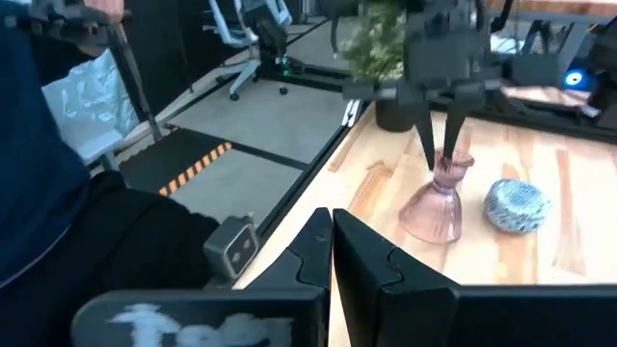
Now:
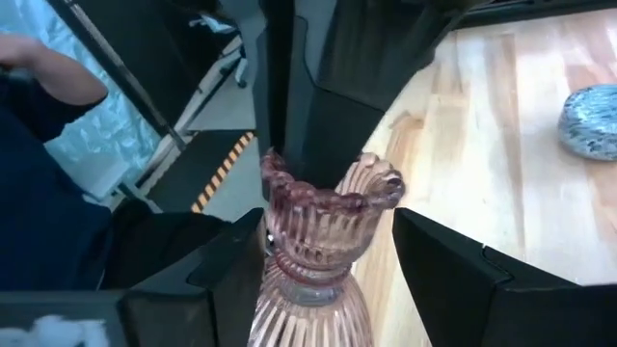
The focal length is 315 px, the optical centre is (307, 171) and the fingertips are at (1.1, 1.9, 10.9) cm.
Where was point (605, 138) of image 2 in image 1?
[510, 215]
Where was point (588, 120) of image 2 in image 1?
[503, 200]
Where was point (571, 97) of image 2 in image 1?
[497, 182]
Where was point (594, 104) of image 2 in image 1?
[509, 191]
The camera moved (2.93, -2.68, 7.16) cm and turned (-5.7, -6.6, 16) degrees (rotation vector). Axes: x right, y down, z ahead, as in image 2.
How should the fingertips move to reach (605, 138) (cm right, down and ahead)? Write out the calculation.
Same point in image 1: (510, 215)
Lens distortion: small
With the camera's turn undone = (510, 215) rotated by (5.7, 6.6, -16) degrees = (566, 118)
Parallax in x = 566 - 605 = -39 px
Pixels from centre = 566 - 307 = 259 px
Depth = (focal length · move right - pixels from centre · move ahead) / parallax = (315 · 2.93 - 259 · 7.16) / (-39) = (922.95 - 1854.44) / (-39) = -931.49 / (-39) = 23.9 cm
Right of the camera ≈ 23.0 cm
Down from the camera ≈ -2.5 cm
Offset = (right, down, depth) - fingertips = (23.0, -2.5, 23.9) - (1.1, 1.9, 10.9) = (21.9, -4.4, 13.0) cm
Between the fingers? no
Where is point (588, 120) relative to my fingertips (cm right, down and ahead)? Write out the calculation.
Same point in image 1: (503, 200)
Lens distortion: small
With the camera's turn undone = (503, 200) rotated by (5.7, 6.6, -16) degrees = (554, 105)
Parallax in x = 554 - 588 = -34 px
Pixels from centre = 554 - 307 = 247 px
Depth = (focal length · move right - pixels from centre · move ahead) / parallax = (315 · 2.93 - 247 · 7.16) / (-34) = (922.95 - 1768.52) / (-34) = -845.57 / (-34) = 24.9 cm
Right of the camera ≈ 22.6 cm
Down from the camera ≈ -4.1 cm
Offset = (right, down, depth) - fingertips = (22.6, -4.1, 24.9) - (1.1, 1.9, 10.9) = (21.5, -6.0, 14.0) cm
Between the fingers? no
